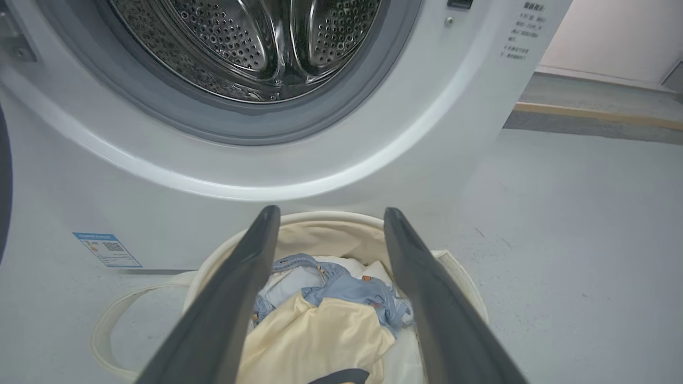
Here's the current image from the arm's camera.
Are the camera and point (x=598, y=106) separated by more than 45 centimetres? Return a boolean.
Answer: true
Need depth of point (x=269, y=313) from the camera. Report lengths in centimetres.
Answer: 31.5 centimetres from the camera.
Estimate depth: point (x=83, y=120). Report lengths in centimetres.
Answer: I'd estimate 27.5 centimetres.
